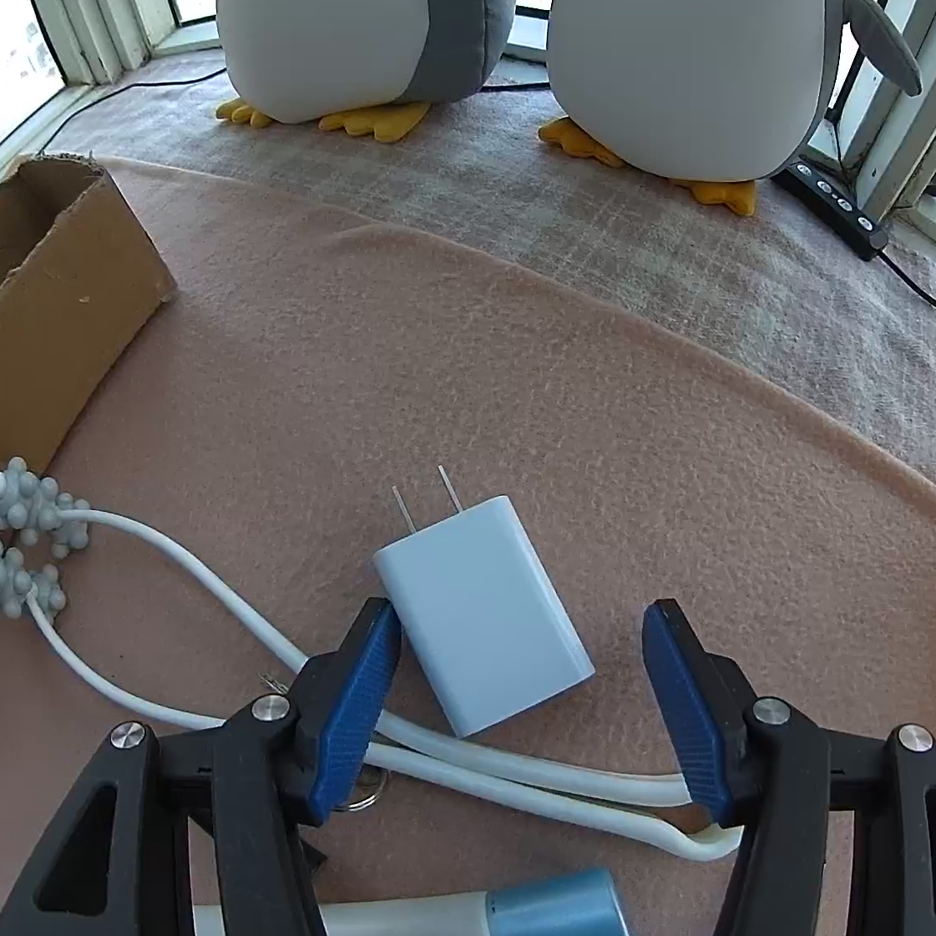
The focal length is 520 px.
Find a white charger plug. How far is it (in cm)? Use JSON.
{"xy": [486, 624], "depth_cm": 10.8}
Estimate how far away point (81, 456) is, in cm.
14.3
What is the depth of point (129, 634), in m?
0.122
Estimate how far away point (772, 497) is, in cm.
14.4
